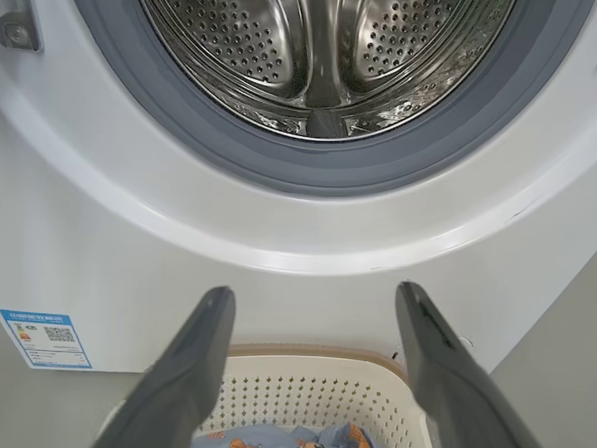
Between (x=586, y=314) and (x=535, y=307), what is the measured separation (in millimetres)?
338

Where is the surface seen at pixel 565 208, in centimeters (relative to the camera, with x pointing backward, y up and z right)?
(-33.2, 1.3, 22.6)

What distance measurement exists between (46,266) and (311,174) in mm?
233

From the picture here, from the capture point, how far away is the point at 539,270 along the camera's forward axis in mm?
384

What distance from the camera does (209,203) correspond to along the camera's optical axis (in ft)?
1.102

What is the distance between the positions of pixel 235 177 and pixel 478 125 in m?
0.189

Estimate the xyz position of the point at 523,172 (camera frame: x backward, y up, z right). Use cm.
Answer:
(-32.4, 4.2, 18.4)

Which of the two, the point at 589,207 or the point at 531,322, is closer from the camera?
the point at 589,207

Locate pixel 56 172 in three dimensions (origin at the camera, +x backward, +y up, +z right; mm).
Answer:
(-288, 35, -165)

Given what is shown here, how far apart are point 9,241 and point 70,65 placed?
0.157 metres

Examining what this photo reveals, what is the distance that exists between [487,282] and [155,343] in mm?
346

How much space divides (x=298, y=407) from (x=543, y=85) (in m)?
0.381

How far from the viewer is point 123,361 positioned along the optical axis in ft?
1.510

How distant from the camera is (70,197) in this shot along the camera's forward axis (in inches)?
11.92

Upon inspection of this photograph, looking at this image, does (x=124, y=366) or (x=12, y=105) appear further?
(x=124, y=366)

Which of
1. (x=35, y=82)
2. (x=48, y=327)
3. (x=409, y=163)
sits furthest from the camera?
(x=48, y=327)

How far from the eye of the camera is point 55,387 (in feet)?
1.536

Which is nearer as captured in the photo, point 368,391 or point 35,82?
point 35,82

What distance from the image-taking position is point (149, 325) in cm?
41.5

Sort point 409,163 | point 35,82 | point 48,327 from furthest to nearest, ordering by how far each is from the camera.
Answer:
point 48,327, point 409,163, point 35,82

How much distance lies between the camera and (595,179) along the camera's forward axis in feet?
1.019

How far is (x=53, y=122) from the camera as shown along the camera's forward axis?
0.920ft

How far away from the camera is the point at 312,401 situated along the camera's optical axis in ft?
1.433
